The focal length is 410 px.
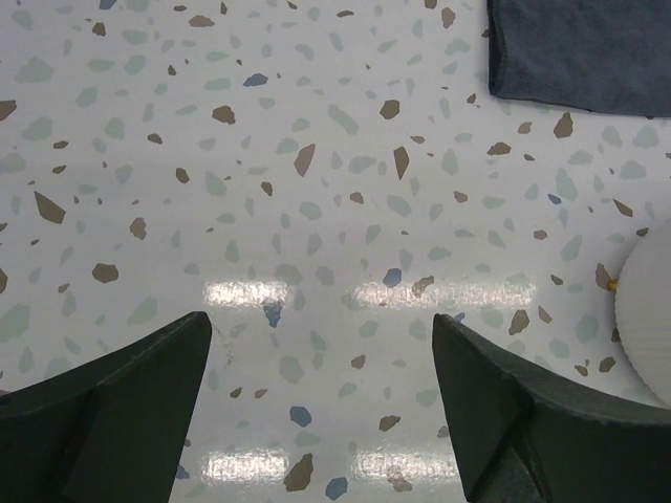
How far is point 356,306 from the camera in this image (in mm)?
290

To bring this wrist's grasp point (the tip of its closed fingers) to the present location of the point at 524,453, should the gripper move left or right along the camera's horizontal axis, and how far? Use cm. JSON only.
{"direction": "right", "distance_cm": 4.3}

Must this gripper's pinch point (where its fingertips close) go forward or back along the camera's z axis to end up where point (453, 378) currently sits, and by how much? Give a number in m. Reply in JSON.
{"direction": "back", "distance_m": 0.027}

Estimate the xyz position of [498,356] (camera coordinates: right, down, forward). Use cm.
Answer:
(3.9, 2.5, 10.1)

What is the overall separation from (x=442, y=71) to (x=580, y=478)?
0.330m

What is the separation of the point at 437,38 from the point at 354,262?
20.3cm

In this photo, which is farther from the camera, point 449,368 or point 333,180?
point 333,180

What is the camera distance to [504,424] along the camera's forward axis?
85 mm

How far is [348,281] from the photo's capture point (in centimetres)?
29.3

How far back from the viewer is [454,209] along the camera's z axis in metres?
0.307

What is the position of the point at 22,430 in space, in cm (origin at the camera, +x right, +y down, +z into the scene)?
(-4.7, 2.6, 6.0)

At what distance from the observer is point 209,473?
26.4cm

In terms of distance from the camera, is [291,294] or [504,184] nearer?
[291,294]

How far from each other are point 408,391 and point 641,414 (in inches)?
8.94

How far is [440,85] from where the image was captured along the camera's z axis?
0.328 metres

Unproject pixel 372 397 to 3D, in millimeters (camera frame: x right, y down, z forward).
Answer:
(21, 97, 277)

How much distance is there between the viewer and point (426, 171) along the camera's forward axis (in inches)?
12.30

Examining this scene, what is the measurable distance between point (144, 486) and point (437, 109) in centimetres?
31.0

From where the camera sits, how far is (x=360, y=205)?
0.305 meters

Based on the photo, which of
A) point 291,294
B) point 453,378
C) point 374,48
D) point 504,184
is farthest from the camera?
point 374,48

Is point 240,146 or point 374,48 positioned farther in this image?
point 374,48

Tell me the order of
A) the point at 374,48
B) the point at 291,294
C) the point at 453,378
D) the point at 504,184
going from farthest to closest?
the point at 374,48 > the point at 504,184 > the point at 291,294 > the point at 453,378

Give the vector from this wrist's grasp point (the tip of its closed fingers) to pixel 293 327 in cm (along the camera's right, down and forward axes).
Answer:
(-2.6, 2.6, 13.7)

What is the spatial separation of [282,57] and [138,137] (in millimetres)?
130

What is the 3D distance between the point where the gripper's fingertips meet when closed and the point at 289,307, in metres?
0.144

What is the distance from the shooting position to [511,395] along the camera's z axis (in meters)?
0.082

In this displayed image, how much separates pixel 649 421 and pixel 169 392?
0.107 meters
